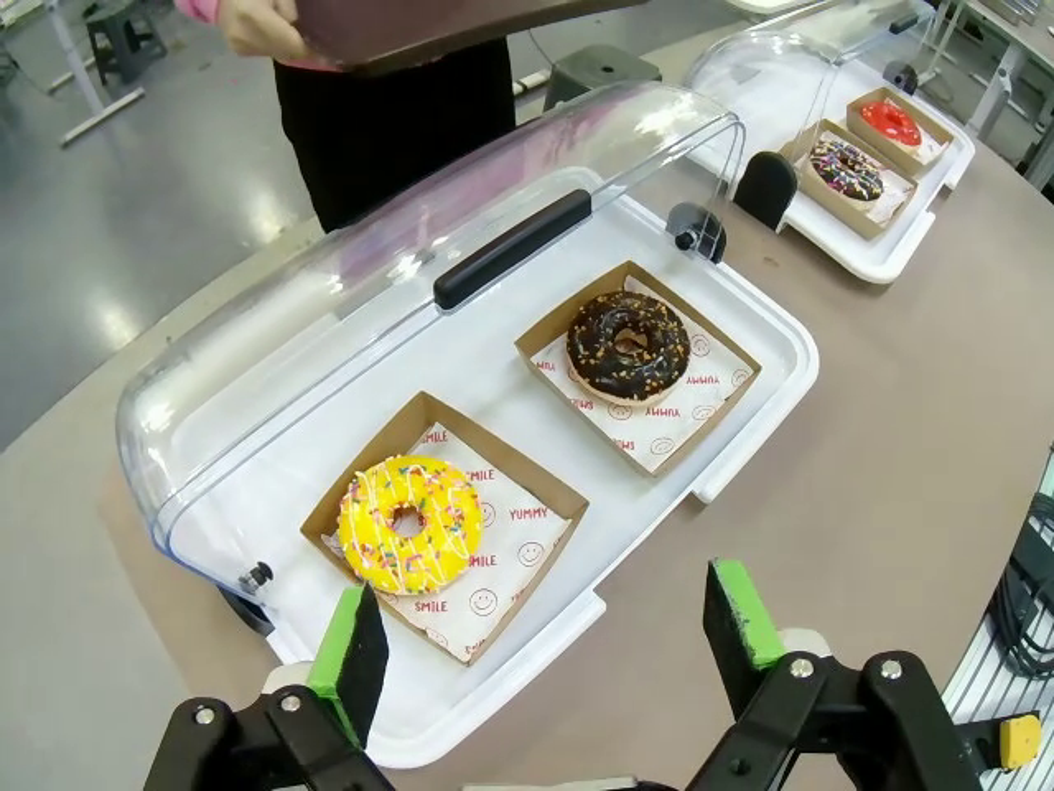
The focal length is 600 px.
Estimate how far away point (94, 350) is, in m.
1.546
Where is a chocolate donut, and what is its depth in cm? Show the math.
Location: (628, 338)
Opposite edges: (586, 305), (669, 387)
Apparent size = √((669 − 586)² + (387 − 305)²) = 117 px
Real size ≈ 9.0 cm
Distance = focal length × real size / apparent size = 600 × 9.0 / 117 = 46.2 cm
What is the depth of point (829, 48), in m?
0.407
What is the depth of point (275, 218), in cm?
180.7
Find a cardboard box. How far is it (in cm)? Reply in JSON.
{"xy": [425, 411], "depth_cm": 41.3}
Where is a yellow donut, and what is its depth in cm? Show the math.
Location: (404, 567)
Opposite edges: (338, 525), (481, 525)
Apparent size = 481 − 338 = 143 px
Real size ≈ 9.2 cm
Distance = focal length × real size / apparent size = 600 × 9.2 / 143 = 38.6 cm
